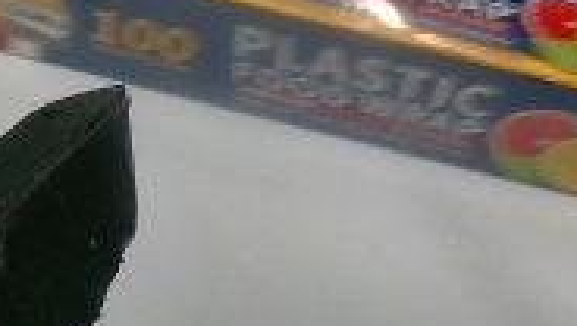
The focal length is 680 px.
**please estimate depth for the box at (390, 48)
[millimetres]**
approximately 208 mm

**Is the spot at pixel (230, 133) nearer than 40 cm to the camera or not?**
yes

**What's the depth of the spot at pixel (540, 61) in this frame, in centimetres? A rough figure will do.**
approximately 20 cm

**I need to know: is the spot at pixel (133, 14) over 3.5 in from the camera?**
yes

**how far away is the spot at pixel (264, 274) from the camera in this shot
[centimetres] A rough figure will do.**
approximately 21 cm

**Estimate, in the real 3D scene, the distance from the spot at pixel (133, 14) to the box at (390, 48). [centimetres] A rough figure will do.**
approximately 8 cm

